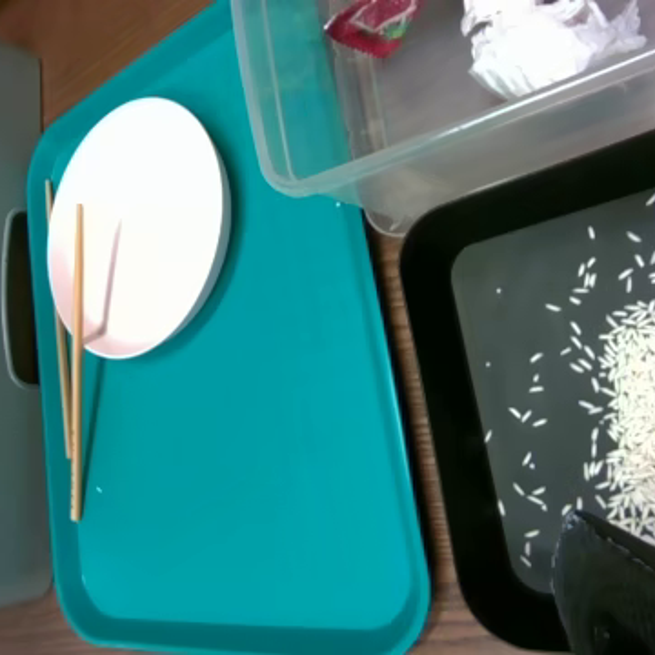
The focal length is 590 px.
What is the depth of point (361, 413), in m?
0.320
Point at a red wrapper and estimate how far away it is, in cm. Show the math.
Position in the image: (361, 30)
Edge pixels: (326, 29), (404, 29)
Size in the image = 404 - 326 = 78 px
True size: about 4.2 cm
Depth = focal length * true size / size in the image = 590 * 4.2 / 78 = 31.8 cm
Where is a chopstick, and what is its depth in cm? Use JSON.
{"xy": [79, 248], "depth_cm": 45.3}
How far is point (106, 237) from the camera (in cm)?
45.4
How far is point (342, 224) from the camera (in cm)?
33.9
